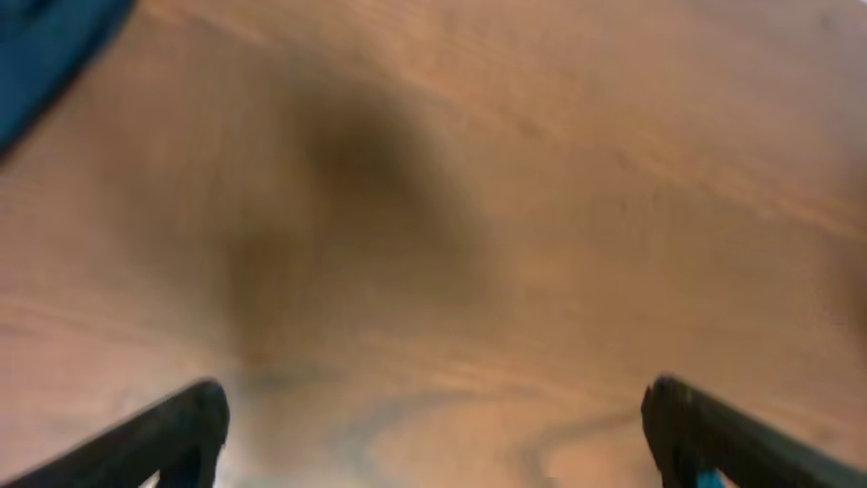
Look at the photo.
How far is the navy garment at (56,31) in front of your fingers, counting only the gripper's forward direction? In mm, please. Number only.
168
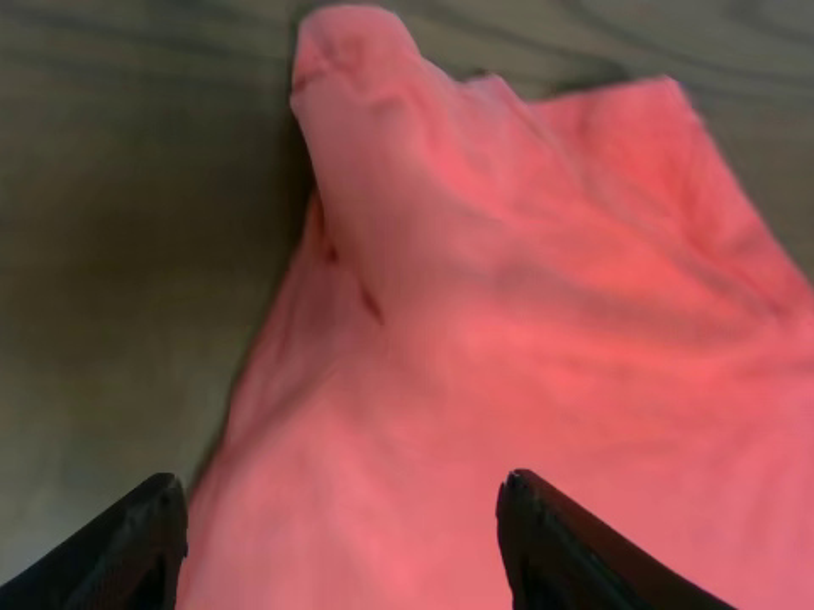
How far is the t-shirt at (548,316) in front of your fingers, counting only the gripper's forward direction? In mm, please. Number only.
118
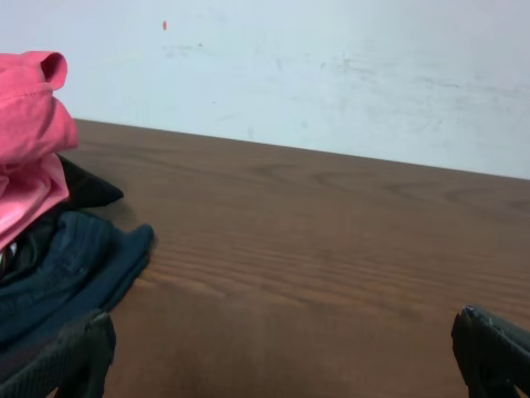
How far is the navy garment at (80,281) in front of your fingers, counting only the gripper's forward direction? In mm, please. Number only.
155
